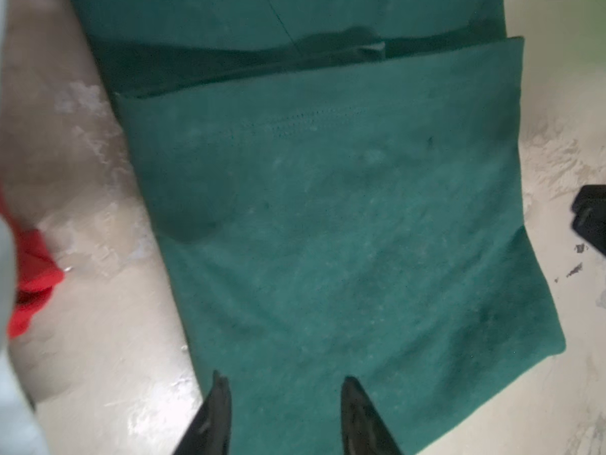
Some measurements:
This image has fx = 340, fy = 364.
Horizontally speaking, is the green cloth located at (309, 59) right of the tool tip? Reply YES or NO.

YES

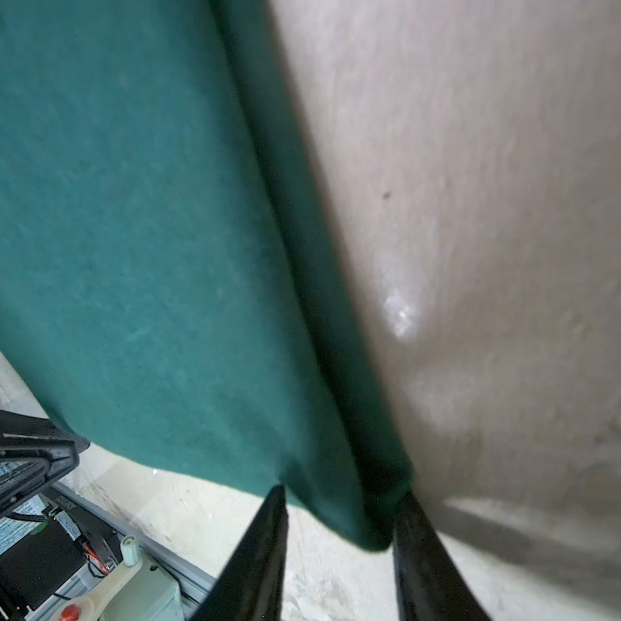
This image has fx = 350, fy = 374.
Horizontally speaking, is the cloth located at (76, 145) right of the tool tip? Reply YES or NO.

NO

